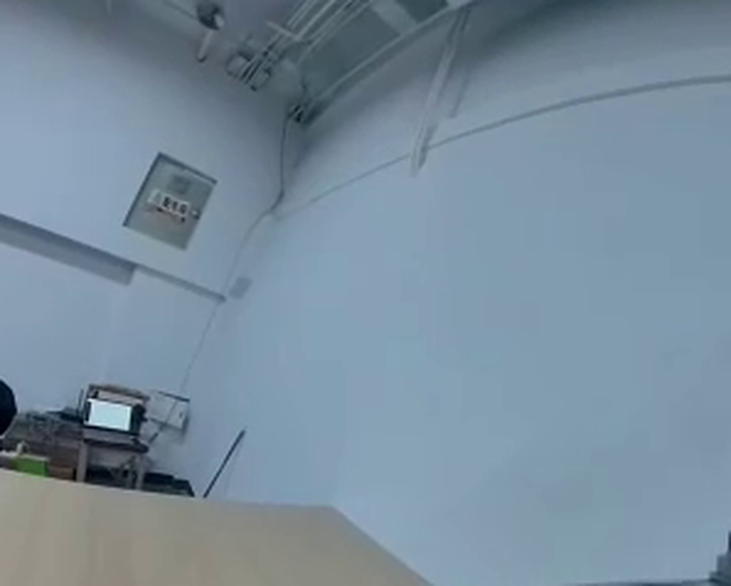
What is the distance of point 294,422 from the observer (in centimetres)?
148.3

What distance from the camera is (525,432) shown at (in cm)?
69.9

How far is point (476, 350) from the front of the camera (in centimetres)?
90.7

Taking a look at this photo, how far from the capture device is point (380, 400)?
1.120 m

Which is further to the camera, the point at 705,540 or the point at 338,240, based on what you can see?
the point at 338,240

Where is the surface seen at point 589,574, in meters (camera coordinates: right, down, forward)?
(0.387, 0.493, 0.451)

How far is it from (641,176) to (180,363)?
2820mm

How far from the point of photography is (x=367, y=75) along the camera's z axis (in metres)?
2.549

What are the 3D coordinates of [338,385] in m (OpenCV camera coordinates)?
(-0.104, 0.324, 1.331)

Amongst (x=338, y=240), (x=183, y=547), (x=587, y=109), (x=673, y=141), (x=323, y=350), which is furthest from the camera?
(x=338, y=240)

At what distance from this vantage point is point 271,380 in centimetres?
179.6

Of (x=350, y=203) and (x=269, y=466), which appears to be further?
(x=350, y=203)

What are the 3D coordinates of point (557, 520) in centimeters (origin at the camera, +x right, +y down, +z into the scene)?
(35.7, 42.6, 55.1)

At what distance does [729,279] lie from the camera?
50.6 cm

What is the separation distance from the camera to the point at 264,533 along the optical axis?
0.773 metres

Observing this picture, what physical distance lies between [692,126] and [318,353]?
143.8 cm

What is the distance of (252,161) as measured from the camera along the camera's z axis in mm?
2955

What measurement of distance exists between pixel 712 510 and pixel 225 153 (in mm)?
3251

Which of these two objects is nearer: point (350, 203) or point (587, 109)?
point (587, 109)

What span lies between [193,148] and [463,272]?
244.6 centimetres

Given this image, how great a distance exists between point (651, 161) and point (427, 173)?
0.847 m

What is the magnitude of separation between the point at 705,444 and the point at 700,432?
0.024 metres

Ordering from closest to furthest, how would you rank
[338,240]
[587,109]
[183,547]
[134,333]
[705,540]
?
[705,540] → [183,547] → [587,109] → [338,240] → [134,333]
